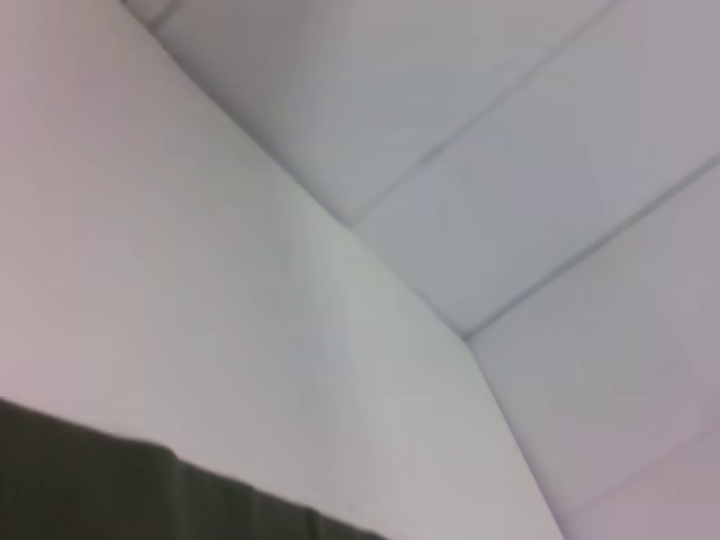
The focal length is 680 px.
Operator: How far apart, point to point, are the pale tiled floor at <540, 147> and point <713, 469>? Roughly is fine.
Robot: Roughly 20 in.
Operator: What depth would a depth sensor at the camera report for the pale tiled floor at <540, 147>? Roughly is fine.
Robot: Roughly 41 in.
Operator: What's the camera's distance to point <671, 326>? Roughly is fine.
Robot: Roughly 41 in.
